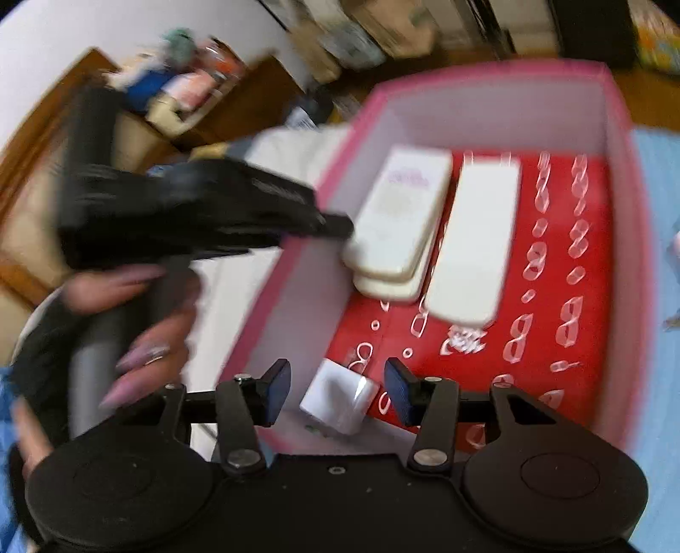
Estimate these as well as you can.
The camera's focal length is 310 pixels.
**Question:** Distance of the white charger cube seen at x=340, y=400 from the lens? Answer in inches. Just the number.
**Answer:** 8

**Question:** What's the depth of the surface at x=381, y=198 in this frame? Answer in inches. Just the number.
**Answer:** 9

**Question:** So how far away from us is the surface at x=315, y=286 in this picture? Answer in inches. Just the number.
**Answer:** 9

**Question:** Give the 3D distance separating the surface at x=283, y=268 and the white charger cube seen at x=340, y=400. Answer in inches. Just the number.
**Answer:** 4

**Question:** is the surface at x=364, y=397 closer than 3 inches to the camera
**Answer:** Nope.

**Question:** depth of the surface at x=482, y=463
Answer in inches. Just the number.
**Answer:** 2

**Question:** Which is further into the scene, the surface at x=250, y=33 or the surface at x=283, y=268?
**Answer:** surface at x=250, y=33

